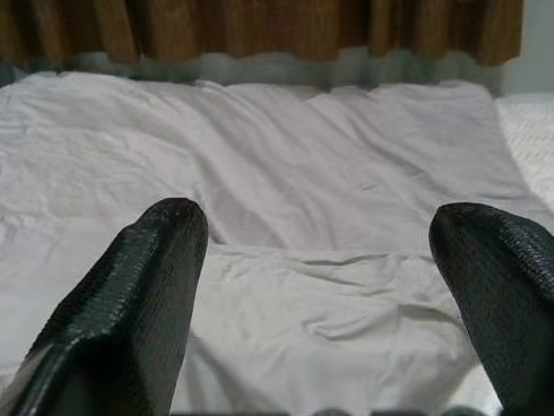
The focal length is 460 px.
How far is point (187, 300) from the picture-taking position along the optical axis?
89 millimetres

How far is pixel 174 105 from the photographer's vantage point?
1.058 metres

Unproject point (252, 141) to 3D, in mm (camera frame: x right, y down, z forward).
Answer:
(-48, -133, 911)

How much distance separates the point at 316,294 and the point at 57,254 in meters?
0.359

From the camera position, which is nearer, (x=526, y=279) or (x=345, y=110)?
(x=526, y=279)

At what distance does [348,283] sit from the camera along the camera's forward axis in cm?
51.1

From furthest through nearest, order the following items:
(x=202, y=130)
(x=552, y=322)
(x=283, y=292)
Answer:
(x=202, y=130) → (x=283, y=292) → (x=552, y=322)

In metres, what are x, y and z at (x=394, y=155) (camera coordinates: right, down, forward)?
(0.213, -0.096, 0.819)

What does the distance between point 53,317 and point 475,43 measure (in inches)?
46.42

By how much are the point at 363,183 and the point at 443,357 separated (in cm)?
37.5

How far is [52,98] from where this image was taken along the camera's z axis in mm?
1128

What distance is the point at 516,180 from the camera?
2.430 ft

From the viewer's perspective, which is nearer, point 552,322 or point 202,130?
point 552,322

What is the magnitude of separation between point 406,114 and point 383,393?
2.384ft

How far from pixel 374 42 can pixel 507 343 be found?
1077mm

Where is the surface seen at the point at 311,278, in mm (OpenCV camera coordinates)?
(40, 80, 520)

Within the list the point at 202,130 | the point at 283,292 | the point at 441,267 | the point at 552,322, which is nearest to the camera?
the point at 552,322

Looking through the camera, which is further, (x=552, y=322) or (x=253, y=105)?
(x=253, y=105)

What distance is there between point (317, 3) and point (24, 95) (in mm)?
760

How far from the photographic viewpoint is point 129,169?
824 mm

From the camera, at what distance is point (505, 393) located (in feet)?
0.247

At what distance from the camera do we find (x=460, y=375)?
1.426 ft

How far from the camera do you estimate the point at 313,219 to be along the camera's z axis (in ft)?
2.200
